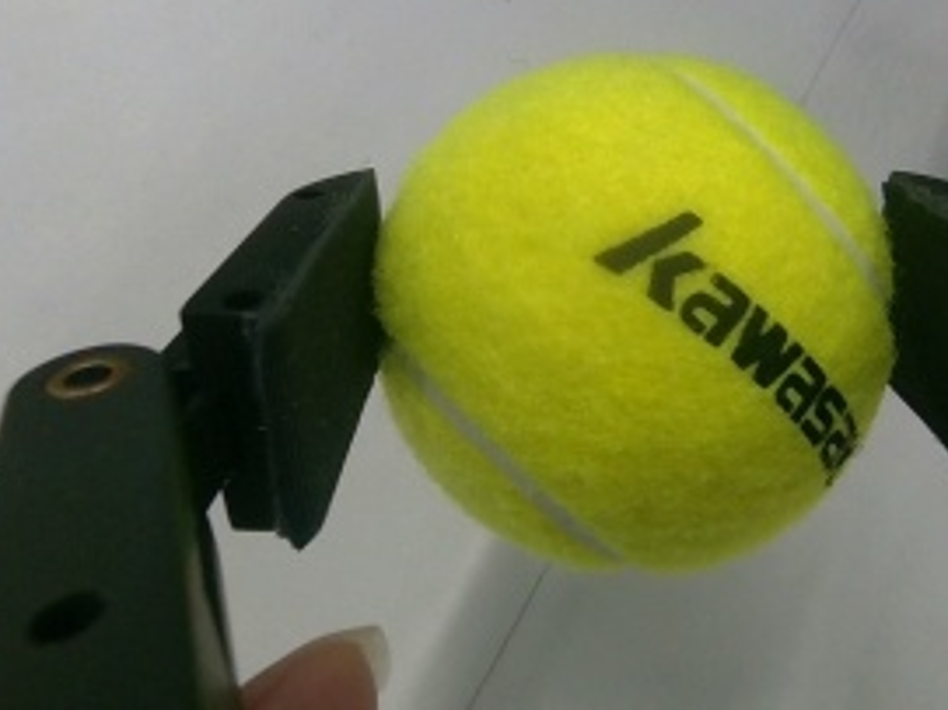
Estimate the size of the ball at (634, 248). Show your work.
Physical span ≈ 5.4 cm
Opposite edges: (634, 54), (634, 568)
Apparent span = 568 - 54 = 514 px
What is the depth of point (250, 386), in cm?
7.0
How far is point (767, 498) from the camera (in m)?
0.074
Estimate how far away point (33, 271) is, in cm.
19.5
